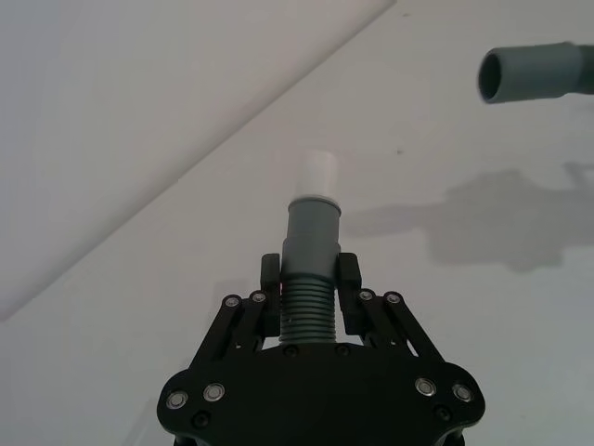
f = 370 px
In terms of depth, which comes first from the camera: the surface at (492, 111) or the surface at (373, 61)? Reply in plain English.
It's the surface at (492, 111).
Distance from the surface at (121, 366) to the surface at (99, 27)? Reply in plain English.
The distance is about 22.6 cm.
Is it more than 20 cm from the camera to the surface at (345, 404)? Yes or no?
no
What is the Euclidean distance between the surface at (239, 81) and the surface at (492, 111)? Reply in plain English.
Around 25.2 cm.
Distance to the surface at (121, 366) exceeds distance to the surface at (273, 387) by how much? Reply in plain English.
Close to 11.3 cm.
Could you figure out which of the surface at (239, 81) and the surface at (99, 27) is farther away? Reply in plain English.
The surface at (239, 81) is further.
